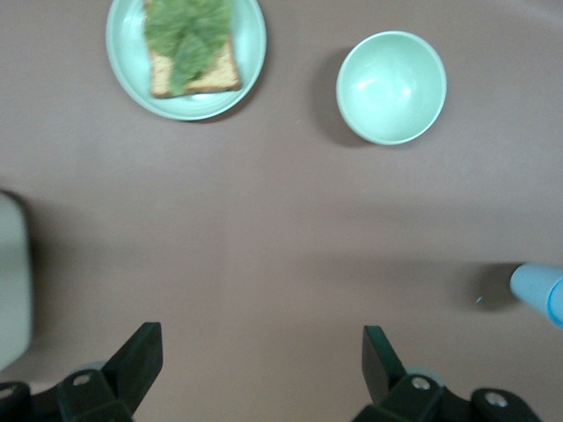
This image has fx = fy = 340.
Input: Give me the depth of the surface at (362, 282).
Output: 0.507 metres
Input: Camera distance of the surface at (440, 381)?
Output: 0.532 metres
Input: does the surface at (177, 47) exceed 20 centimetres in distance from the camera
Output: yes
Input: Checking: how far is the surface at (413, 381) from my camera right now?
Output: 0.107 metres
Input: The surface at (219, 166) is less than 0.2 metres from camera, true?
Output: no
